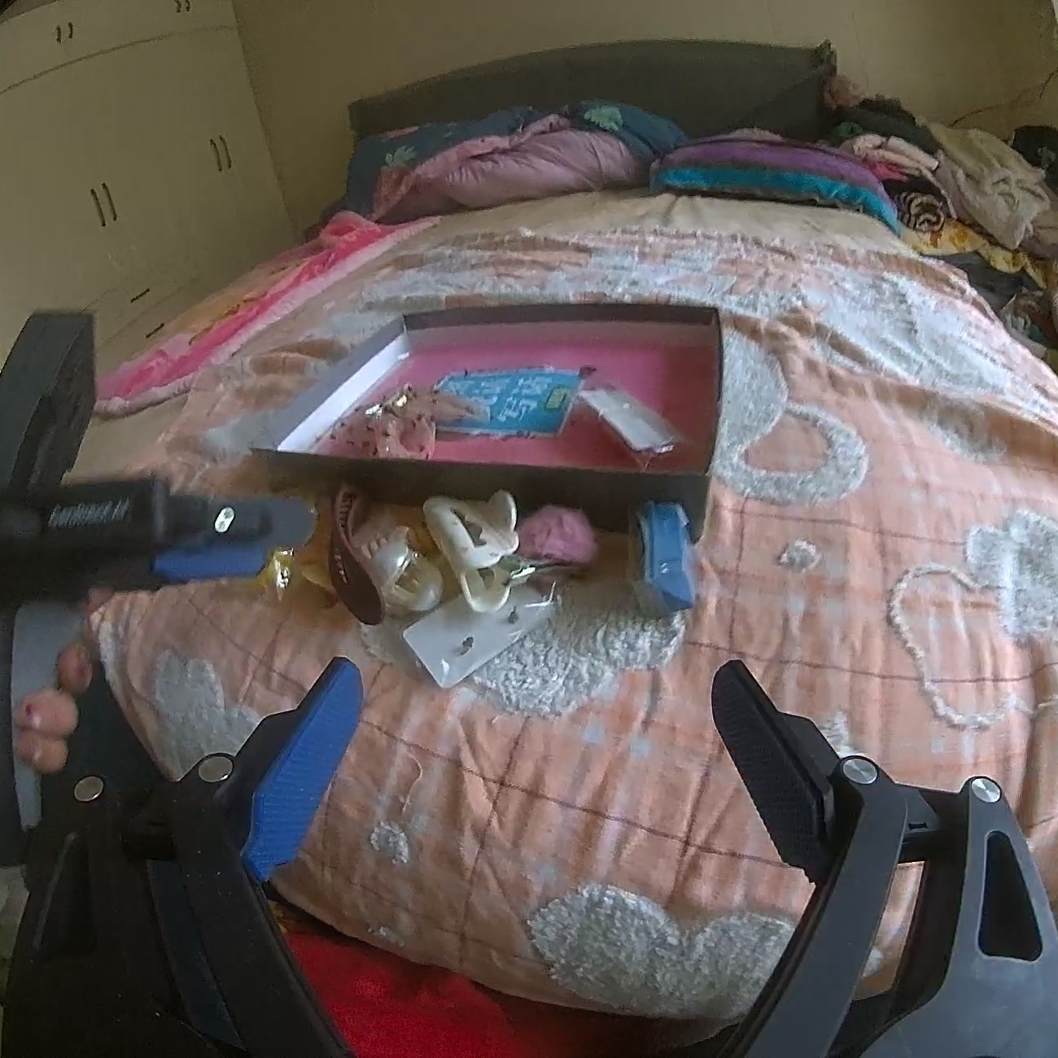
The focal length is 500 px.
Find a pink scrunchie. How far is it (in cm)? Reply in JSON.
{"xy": [557, 529], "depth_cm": 23.1}
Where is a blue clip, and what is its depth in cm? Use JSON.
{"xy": [663, 553], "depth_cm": 20.9}
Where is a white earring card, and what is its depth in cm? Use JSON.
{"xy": [472, 643], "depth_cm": 22.1}
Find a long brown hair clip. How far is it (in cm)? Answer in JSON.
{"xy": [354, 570], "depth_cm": 22.4}
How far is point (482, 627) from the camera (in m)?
0.23
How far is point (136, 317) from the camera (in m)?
1.61
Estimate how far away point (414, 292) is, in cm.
61.8
